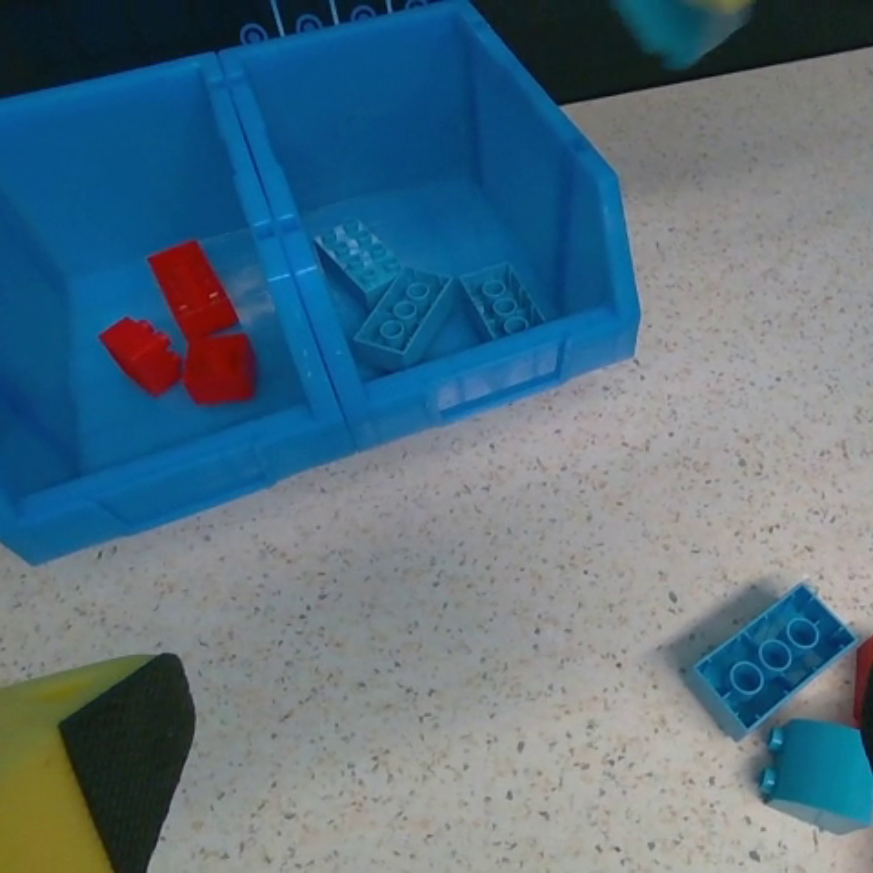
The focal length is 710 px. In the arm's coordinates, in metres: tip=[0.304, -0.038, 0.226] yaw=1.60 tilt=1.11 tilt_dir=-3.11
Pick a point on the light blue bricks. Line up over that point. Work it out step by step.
Light blue bricks: pixel (415, 302)
Spot straight below the gripper: (532, 865)
Error right in the picture ≈ -0.065 m
Error up in the picture ≈ 0.270 m
Picture right, in the arm's axes = (cos(yaw), sin(yaw)) = (cos(1.60), sin(1.60)) = (-0.029, 1.000)
Picture up, in the arm's axes = (-sin(yaw), cos(yaw)) = (-1.000, -0.029)
Move = error right * picture right + error up * picture up = -0.065 * (-0.029, 1.000) + 0.270 * (-1.000, -0.029) = (-0.268, -0.073) m
Goal = tip + move = (0.304, -0.038) + (-0.268, -0.073) = (0.036, -0.111) m
Distance to move = sqrt((-0.268)^2 + (-0.073)^2) = 0.278 m
Lined up before moving (within 0.02 m)? 0.278 >= 0.02, so no
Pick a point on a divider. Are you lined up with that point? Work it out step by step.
Divider: pixel (286, 231)
Spot straight below the gripper: (532, 865)
Error right in the picture ≈ -0.106 m
Error up in the picture ≈ 0.225 m
Picture right, in the arm's axes = (cos(yaw), sin(yaw)) = (cos(1.60), sin(1.60)) = (-0.029, 1.000)
Picture up, in the arm's axes = (-sin(yaw), cos(yaw)) = (-1.000, -0.029)
Move = error right * picture right + error up * picture up = -0.106 * (-0.029, 1.000) + 0.225 * (-1.000, -0.029) = (-0.222, -0.113) m
Goal = tip + move = (0.304, -0.038) + (-0.222, -0.113) = (0.082, -0.151) m
Distance to move = sqrt((-0.222)^2 + (-0.113)^2) = 0.249 m
Lined up (within 0.02 m)? 0.249 >= 0.02, so no
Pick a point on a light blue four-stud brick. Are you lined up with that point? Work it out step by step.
Light blue four-stud brick: pixel (768, 661)
Spot straight below the gripper: (532, 865)
Error right in the picture ≈ 0.098 m
Error up in the picture ≈ 0.072 m
Picture right, in the arm's axes = (cos(yaw), sin(yaw)) = (cos(1.60), sin(1.60)) = (-0.029, 1.000)
Picture up, in the arm's axes = (-sin(yaw), cos(yaw)) = (-1.000, -0.029)
Move = error right * picture right + error up * picture up = 0.098 * (-0.029, 1.000) + 0.072 * (-1.000, -0.029) = (-0.075, 0.096) m
Goal = tip + move = (0.304, -0.038) + (-0.075, 0.096) = (0.229, 0.058) m
Distance to move = sqrt((-0.075)^2 + 0.096^2) = 0.122 m
Lined up (within 0.02 m)? 0.122 >= 0.02, so no
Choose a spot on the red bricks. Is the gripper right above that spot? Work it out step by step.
Red bricks: pixel (219, 368)
Spot straight below the gripper: (532, 865)
Error right in the picture ≈ -0.168 m
Error up in the picture ≈ 0.226 m
Picture right, in the arm's axes = (cos(yaw), sin(yaw)) = (cos(1.60), sin(1.60)) = (-0.029, 1.000)
Picture up, in the arm's axes = (-sin(yaw), cos(yaw)) = (-1.000, -0.029)
Move = error right * picture right + error up * picture up = -0.168 * (-0.029, 1.000) + 0.226 * (-1.000, -0.029) = (-0.221, -0.175) m
Goal = tip + move = (0.304, -0.038) + (-0.221, -0.175) = (0.083, -0.213) m
Distance to move = sqrt((-0.221)^2 + (-0.175)^2) = 0.282 m
Lined up (within 0.02 m)? 0.282 >= 0.02, so no
